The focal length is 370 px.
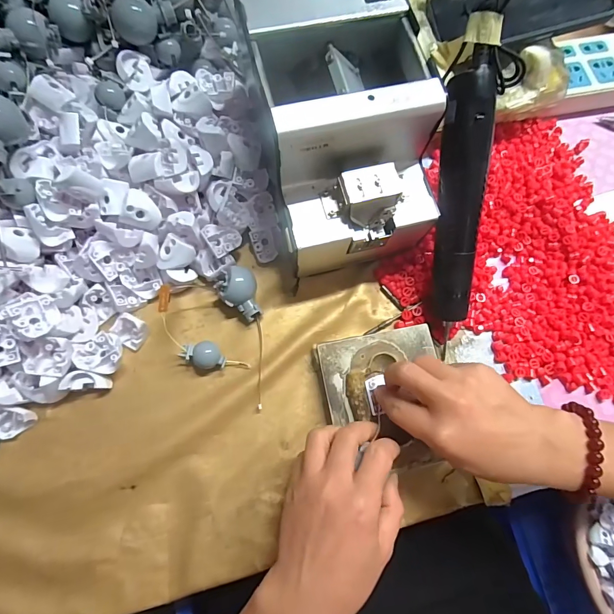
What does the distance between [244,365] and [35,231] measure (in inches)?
8.11

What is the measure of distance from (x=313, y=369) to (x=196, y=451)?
12.4 centimetres

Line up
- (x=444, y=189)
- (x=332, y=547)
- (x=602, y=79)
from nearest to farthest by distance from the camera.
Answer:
1. (x=332, y=547)
2. (x=444, y=189)
3. (x=602, y=79)

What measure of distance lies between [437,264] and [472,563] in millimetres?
322

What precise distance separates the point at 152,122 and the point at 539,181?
388mm

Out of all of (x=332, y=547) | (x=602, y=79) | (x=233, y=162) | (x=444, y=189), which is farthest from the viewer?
(x=602, y=79)

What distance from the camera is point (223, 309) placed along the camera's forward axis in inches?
14.16

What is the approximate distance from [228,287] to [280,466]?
164 millimetres

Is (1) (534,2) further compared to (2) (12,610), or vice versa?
(1) (534,2)

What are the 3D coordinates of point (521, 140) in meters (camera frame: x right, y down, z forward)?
(0.251, -0.195, 0.420)

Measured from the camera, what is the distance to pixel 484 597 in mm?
381

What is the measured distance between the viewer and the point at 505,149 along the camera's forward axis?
0.40m

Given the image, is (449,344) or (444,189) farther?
(449,344)

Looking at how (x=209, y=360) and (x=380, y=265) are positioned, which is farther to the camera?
(x=380, y=265)

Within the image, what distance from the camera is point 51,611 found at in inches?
12.13

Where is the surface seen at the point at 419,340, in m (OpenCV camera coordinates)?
(0.102, 0.030, 0.334)

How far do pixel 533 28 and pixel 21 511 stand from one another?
0.65 m

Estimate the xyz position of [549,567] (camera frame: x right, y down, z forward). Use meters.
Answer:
(0.454, 0.485, 0.695)

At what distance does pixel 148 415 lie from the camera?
0.34m

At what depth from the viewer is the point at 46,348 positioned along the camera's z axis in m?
0.31

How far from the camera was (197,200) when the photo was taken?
1.135 feet

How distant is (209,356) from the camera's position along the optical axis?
33.1cm

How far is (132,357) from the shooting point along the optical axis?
0.35 metres
